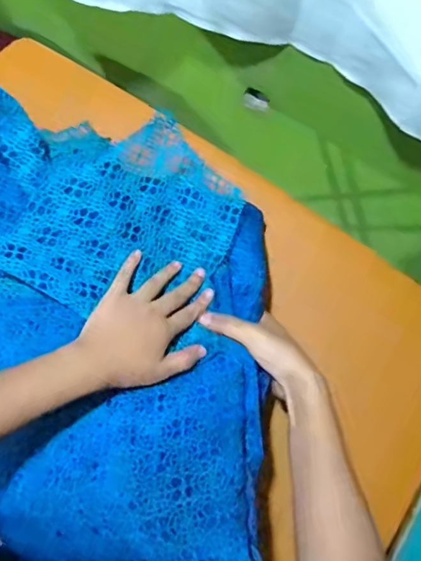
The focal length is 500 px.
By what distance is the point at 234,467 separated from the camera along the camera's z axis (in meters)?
0.428

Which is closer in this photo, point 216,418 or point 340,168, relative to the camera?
point 216,418

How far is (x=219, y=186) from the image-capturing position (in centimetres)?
53.7

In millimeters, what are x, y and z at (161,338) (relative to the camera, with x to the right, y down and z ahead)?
(-47, 53, 470)

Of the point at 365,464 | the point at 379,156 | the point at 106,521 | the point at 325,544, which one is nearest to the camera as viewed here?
the point at 325,544

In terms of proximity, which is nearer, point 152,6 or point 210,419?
point 210,419

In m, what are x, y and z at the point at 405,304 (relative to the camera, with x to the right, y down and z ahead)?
(0.263, 0.031, 0.706)

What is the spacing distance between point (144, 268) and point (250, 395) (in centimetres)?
16.2

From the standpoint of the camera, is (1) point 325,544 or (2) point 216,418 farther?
(2) point 216,418

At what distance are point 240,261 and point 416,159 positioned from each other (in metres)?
0.633

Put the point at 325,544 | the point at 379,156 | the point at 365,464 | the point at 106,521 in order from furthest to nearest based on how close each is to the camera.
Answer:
the point at 379,156, the point at 365,464, the point at 106,521, the point at 325,544

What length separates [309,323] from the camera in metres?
0.795

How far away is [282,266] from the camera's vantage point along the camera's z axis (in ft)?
2.624

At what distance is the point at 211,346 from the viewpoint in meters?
0.494

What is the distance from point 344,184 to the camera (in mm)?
1120

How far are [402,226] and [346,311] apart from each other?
0.404 meters

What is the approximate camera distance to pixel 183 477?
1.396 ft

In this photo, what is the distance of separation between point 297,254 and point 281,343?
330mm

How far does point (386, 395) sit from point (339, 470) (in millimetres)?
333

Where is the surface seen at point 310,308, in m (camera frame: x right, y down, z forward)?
(0.152, 0.040, 0.789)

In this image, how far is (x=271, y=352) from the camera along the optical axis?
478 mm

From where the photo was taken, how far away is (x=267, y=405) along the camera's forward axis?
1.951 feet

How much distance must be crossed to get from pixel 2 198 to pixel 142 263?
0.502 feet
